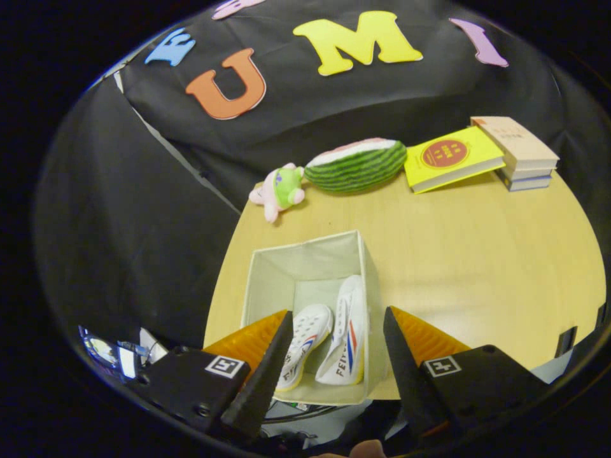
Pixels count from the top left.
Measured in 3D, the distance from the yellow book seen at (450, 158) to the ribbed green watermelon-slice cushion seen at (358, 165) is 0.25 m.
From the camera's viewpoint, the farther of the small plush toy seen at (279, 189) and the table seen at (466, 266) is the small plush toy.
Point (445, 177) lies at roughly 0.42 m from the camera.
